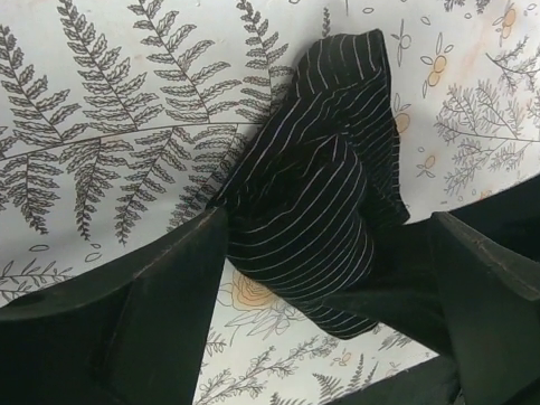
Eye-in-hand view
how far is the hand from the striped cloth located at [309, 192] at the finger tips

~0.5 in

